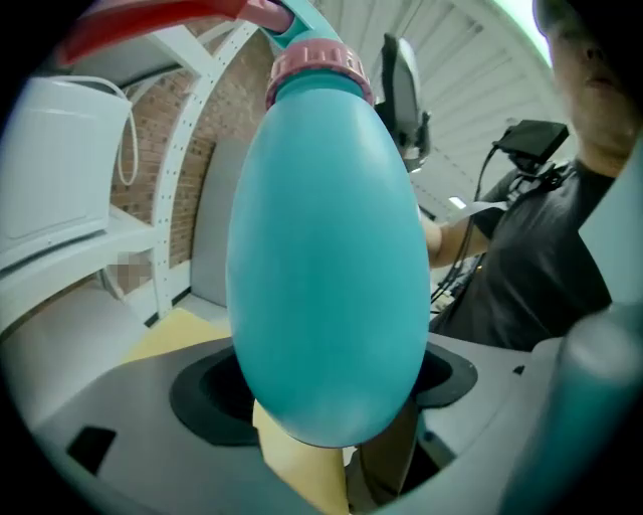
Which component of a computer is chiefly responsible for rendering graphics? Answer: The graphics processing unit (GPU).
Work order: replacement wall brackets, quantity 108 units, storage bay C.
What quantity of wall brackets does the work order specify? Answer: 108 units
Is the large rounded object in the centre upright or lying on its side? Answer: It is upright, with its narrower end at the top.
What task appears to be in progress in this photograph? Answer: A rounded object appears to be being handled or positioned in front of the camera.
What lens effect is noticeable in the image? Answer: Fisheye distortion with dark corners.
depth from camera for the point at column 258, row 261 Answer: 1.9 inches
